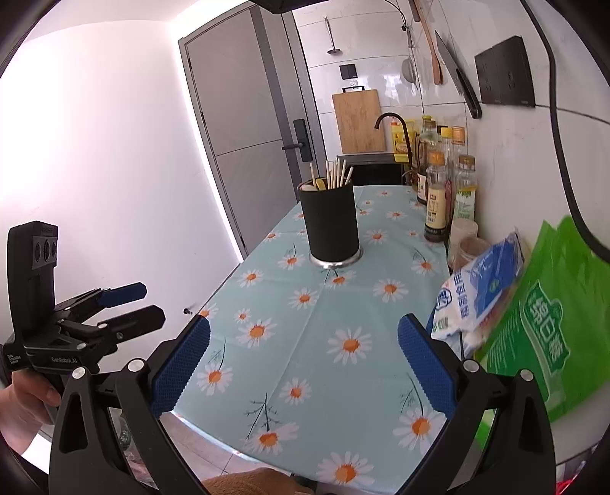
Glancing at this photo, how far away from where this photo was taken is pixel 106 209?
100.1 centimetres

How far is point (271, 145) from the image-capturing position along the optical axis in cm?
142.7

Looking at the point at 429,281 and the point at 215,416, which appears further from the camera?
the point at 429,281

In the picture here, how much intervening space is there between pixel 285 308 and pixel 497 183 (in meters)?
0.431

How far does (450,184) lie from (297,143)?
113.4cm

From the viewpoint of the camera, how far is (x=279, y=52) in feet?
3.344

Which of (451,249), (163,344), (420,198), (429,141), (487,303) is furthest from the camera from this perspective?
(420,198)

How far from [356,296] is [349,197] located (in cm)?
18.1

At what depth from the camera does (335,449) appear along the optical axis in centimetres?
19.0

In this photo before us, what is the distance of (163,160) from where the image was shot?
1.322m

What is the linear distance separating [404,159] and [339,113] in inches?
17.31

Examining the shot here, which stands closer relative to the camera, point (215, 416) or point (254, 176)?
point (215, 416)

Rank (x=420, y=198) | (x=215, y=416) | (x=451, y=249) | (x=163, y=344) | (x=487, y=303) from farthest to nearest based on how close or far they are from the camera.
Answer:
(x=420, y=198) → (x=451, y=249) → (x=215, y=416) → (x=487, y=303) → (x=163, y=344)

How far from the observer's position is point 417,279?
0.391 m

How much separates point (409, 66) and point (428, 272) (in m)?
1.023

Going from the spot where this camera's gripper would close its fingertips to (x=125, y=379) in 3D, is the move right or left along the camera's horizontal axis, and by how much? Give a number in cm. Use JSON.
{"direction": "left", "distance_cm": 6.1}

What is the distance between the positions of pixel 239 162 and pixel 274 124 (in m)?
0.406

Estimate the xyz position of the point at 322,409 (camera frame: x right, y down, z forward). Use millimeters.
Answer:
(25, 191, 239)

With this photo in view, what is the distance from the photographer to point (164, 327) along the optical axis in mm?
1413

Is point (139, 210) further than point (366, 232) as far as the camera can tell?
Yes

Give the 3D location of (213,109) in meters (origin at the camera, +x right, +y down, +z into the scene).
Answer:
(-0.640, -1.032, 1.374)

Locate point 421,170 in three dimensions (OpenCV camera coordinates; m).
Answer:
(0.355, -0.245, 0.602)

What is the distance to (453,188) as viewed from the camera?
397 mm

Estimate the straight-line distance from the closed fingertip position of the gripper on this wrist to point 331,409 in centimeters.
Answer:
19.1

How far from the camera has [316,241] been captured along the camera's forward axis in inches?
18.48

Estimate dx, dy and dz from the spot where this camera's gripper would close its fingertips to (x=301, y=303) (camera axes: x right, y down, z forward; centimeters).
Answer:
(-0.2, 5.4, 28.1)

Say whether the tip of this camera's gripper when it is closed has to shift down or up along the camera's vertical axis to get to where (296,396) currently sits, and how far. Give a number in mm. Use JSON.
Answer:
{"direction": "down", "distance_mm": 149}
